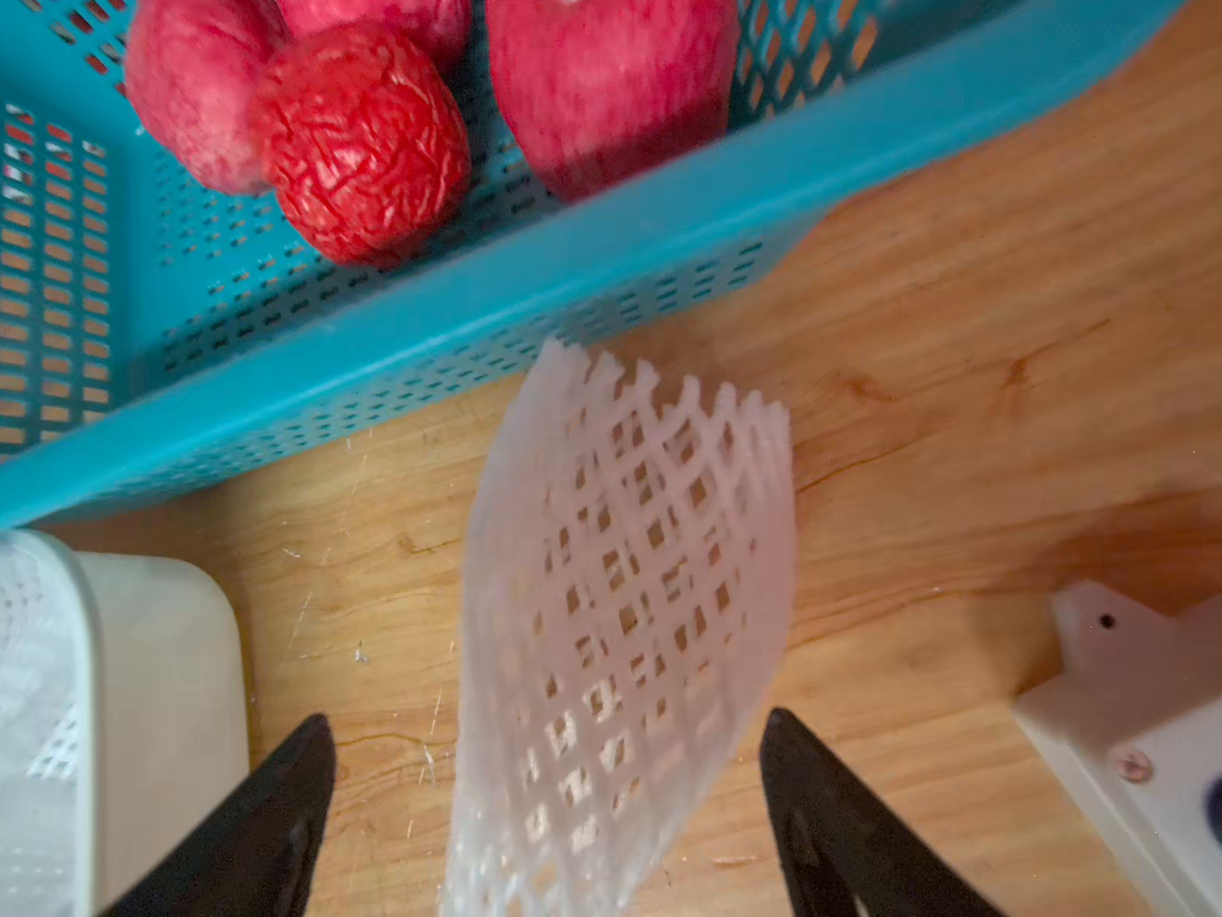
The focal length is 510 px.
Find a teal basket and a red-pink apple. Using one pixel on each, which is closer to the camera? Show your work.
Teal basket: pixel (101, 338), depth ≈ 24.0 cm
Red-pink apple: pixel (609, 74), depth ≈ 12.4 cm
Depths: 12.4 < 24.0
Closer to the camera: red-pink apple
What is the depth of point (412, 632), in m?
0.189
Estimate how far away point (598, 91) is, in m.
0.126
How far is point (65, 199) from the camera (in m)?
0.245
